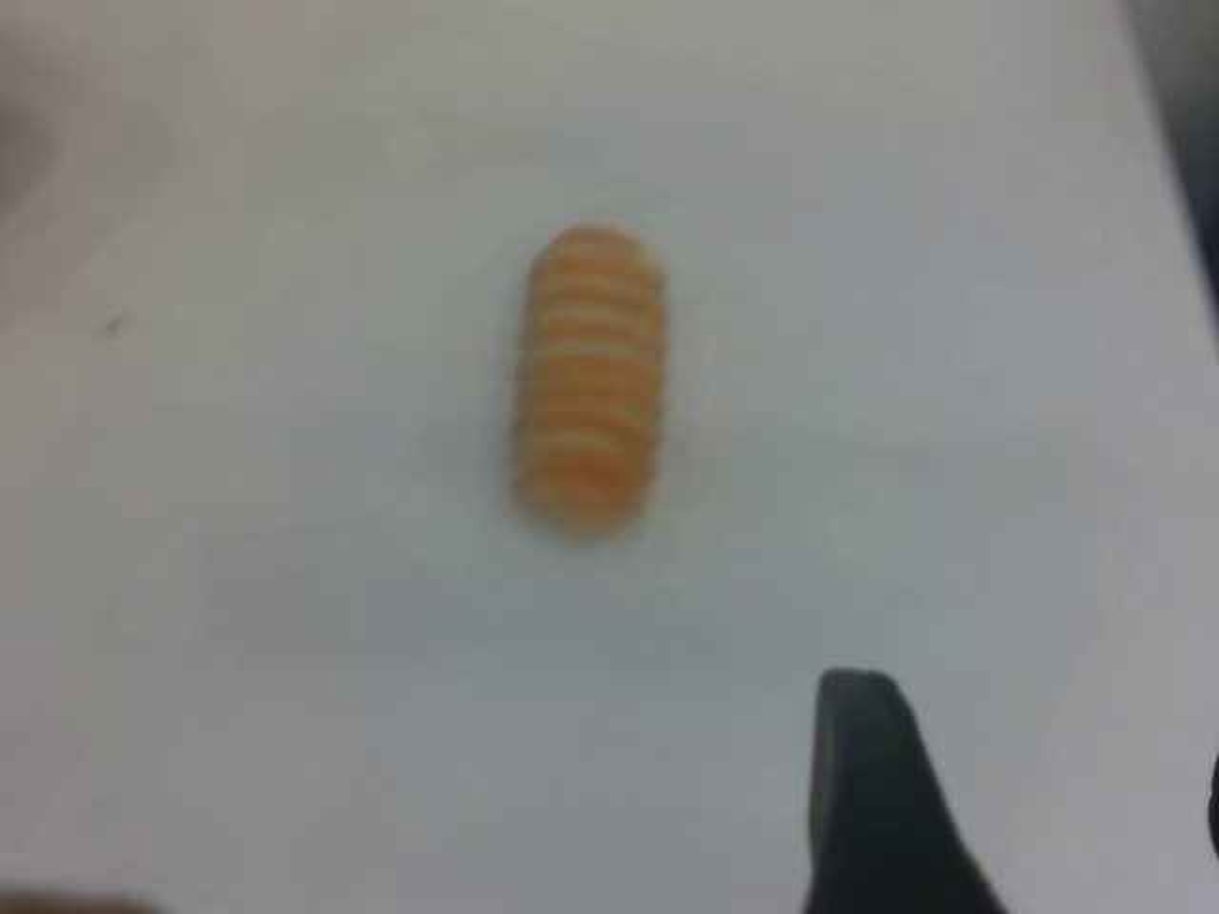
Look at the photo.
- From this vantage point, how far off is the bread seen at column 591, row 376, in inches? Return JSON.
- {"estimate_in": 18.3}
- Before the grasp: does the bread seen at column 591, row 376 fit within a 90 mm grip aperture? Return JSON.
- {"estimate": true}
